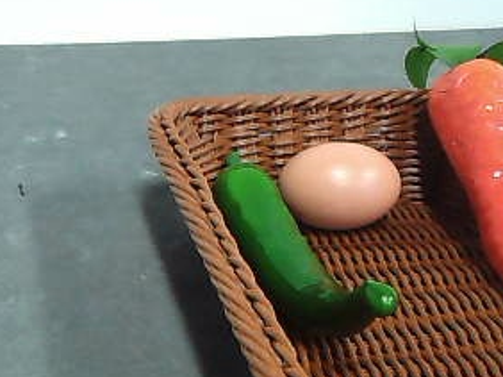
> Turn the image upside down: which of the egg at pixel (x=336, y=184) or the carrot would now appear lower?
The carrot
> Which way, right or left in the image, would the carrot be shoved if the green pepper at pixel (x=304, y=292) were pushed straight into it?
Right
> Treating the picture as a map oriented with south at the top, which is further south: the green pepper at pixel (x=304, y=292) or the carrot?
The carrot
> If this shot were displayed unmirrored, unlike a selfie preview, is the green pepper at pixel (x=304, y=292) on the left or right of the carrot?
Left
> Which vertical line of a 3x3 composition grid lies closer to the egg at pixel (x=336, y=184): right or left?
Right
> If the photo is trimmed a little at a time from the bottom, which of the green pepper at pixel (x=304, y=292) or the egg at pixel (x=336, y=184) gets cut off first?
The green pepper
